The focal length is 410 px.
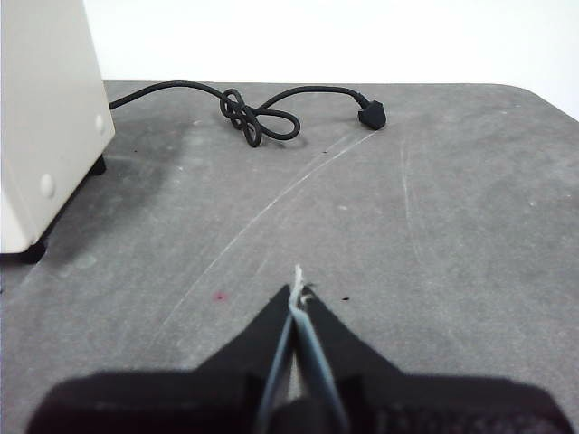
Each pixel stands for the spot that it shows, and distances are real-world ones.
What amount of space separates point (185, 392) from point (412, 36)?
716 millimetres

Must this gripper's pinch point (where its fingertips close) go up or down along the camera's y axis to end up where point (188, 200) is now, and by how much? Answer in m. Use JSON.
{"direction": "up", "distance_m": 0.041}

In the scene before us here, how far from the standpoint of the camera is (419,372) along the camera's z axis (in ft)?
0.781

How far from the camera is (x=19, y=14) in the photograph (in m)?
0.267

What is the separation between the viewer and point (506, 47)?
26.39 inches

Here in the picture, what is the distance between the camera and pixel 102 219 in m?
0.360

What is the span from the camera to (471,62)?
0.688 meters

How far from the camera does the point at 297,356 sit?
0.116m

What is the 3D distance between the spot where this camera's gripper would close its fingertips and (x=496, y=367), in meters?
0.171

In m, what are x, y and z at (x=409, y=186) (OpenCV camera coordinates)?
(0.115, -0.030, 0.416)

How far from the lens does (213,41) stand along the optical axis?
26.47 inches

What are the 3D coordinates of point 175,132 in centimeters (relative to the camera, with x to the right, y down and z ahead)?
(-15.6, -10.7, 52.3)

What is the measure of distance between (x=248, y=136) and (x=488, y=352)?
0.353 m

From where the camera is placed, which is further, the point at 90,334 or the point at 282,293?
the point at 90,334

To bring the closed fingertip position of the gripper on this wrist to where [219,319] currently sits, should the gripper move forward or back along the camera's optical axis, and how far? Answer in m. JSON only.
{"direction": "forward", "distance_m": 0.134}

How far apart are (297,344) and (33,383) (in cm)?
19.3

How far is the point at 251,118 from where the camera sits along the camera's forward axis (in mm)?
489

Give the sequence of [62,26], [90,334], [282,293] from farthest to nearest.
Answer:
[62,26] → [90,334] → [282,293]

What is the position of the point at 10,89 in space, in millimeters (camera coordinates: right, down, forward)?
(-182, -81, 259)

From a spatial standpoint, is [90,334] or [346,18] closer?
[90,334]

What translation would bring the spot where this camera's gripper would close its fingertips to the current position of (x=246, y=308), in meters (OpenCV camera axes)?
(-0.034, 0.037, 0.143)

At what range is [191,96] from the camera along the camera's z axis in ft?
2.107

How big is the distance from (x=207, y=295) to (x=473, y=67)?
24.55 inches

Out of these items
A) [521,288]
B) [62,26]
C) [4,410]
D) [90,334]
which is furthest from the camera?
[62,26]

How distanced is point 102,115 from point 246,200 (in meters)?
0.169

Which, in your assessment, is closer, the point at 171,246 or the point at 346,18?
the point at 171,246
